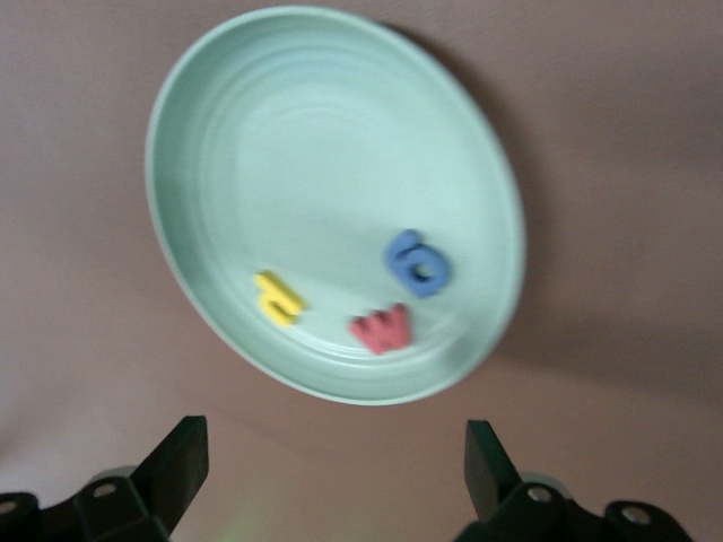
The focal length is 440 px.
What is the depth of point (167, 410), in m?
0.394
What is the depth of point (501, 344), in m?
0.227
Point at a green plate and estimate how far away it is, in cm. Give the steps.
Location: (329, 148)
Edges: (220, 26), (451, 385)
Size in pixels = sqrt((451 - 220)^2 + (385 - 26)^2) = 427 px
Real size: about 19.1 cm
Depth = focal length * real size / size in pixels = 440 * 19.1 / 427 = 19.7 cm
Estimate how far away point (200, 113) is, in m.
0.222
